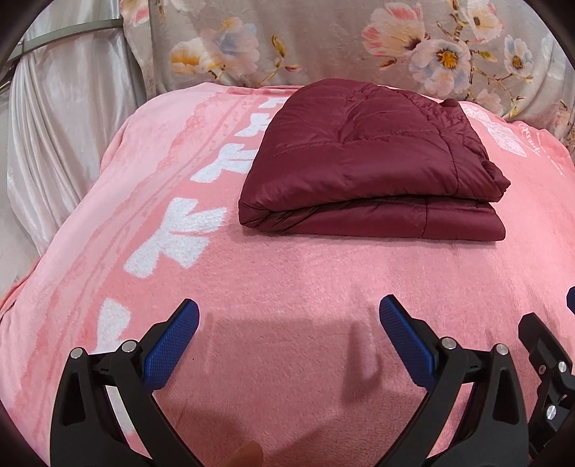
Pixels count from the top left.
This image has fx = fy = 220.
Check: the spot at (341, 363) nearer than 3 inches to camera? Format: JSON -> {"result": false}
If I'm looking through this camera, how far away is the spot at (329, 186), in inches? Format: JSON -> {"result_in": 5.8}
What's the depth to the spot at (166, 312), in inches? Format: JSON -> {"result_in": 5.7}
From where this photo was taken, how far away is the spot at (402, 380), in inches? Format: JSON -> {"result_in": 3.6}
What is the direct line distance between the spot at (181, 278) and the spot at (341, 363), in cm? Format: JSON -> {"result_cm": 13.7}
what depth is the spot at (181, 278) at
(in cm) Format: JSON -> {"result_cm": 16.7}
